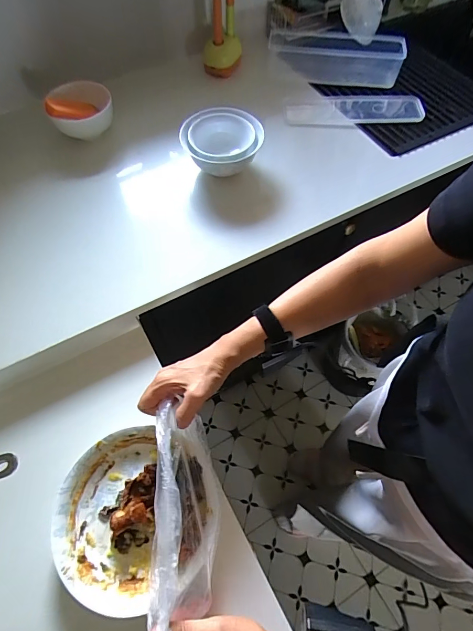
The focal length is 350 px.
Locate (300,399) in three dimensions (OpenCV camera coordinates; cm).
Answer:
(26.0, 34.3, 142.2)

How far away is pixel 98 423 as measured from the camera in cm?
53.1

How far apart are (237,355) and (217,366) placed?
0.094ft

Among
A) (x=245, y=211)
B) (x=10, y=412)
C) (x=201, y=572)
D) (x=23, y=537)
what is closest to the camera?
(x=201, y=572)

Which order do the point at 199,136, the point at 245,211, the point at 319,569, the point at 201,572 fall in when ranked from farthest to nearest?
1. the point at 319,569
2. the point at 245,211
3. the point at 199,136
4. the point at 201,572

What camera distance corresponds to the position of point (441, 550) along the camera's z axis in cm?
40.0

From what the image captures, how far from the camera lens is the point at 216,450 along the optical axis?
132.5 cm

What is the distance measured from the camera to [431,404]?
35.5 cm

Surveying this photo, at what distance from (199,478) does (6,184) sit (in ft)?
2.507

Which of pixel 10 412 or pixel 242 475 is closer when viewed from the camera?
pixel 10 412

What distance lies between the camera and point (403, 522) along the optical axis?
45.5cm

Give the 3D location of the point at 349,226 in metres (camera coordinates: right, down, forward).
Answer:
(0.233, -0.183, 0.719)

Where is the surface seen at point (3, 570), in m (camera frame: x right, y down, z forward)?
(-0.298, 0.326, 0.447)

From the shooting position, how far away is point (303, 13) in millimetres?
950

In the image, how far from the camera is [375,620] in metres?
1.093

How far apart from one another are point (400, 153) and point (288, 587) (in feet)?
4.295

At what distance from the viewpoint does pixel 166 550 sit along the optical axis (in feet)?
1.121

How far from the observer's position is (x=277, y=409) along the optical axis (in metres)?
1.408

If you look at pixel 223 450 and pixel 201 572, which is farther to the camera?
pixel 223 450

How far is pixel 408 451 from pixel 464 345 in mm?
166

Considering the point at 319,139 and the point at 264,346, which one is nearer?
the point at 264,346

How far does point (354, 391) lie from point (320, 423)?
0.647 feet

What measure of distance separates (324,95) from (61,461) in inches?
36.04
